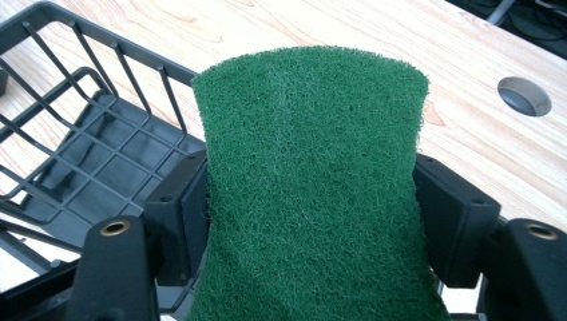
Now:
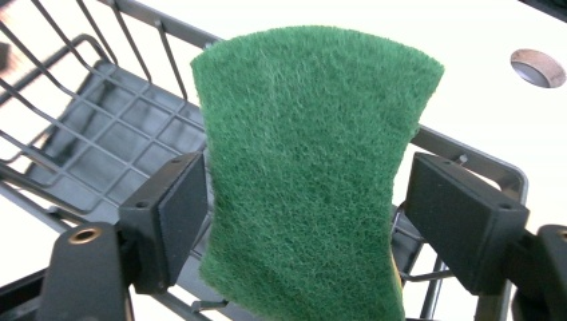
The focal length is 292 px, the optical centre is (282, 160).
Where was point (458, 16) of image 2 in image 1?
[445, 46]
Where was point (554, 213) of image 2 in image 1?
hidden
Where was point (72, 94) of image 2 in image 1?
[71, 126]
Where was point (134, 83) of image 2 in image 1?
[133, 116]
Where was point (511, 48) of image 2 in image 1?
[499, 76]
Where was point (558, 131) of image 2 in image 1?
[547, 156]
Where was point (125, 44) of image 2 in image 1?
[124, 77]
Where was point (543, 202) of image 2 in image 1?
hidden
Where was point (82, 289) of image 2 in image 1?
on the gripper
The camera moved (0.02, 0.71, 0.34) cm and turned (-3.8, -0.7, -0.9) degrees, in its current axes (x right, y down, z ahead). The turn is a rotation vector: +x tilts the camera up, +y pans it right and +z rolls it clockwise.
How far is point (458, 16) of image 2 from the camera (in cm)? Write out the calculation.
Match in image 1: (445, 46)
Lens distortion: small
Corrected for the turn = (445, 46) rotated by (3.8, 0.7, 0.9) degrees = (456, 25)
Shift in y = 25 - 16 = 9 px, too small to triangulate
Depth ~ 29.7 cm
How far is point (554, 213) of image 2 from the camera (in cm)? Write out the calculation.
Match in image 1: hidden, so can't triangulate
Depth ~ 20.6 cm
